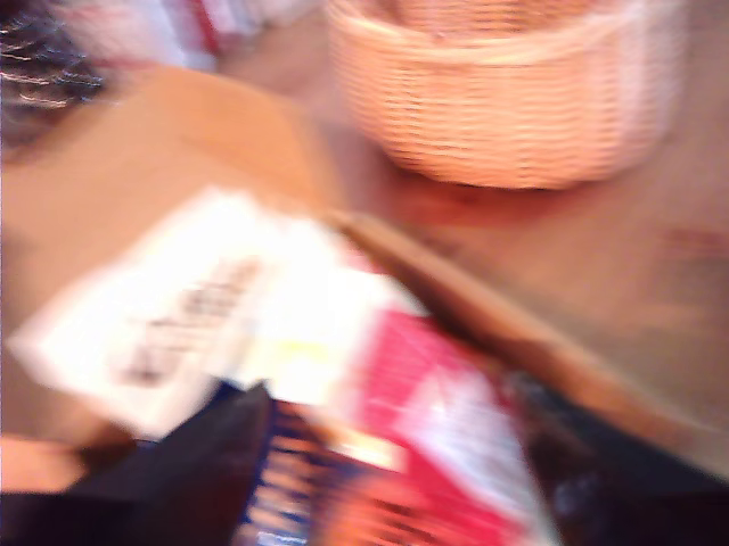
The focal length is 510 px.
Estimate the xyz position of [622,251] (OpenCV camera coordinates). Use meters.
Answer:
(0.158, -0.017, 0.326)

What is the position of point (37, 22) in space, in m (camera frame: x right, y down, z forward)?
(-0.311, -0.239, 0.476)

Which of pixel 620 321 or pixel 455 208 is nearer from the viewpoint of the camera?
pixel 620 321

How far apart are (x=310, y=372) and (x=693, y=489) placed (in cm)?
17.0

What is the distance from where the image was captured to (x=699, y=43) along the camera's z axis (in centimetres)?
43.8

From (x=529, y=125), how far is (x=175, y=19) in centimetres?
33.8

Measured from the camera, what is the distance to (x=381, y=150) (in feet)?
1.46

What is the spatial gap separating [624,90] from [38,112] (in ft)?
1.68

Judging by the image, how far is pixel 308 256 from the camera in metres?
0.26

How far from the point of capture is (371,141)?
45.5 centimetres

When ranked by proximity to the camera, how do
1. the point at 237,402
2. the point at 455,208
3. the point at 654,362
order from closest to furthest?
the point at 237,402, the point at 654,362, the point at 455,208

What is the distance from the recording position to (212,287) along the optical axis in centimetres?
26.3

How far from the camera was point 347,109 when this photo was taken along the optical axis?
0.50 meters

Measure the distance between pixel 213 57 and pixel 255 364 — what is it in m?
0.38

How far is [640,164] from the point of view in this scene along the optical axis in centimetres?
36.8

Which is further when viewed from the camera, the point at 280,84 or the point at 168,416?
the point at 280,84

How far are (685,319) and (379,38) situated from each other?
23.9 cm

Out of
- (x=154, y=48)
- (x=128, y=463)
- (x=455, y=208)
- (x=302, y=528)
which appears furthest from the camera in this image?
(x=154, y=48)

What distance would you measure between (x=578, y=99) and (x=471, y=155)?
0.244ft

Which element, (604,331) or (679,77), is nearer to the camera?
(604,331)

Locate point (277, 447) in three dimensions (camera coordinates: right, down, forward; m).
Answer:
(-0.040, 0.072, 0.220)

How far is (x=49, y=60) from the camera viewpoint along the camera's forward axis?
1.613 feet

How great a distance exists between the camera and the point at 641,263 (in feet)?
1.04
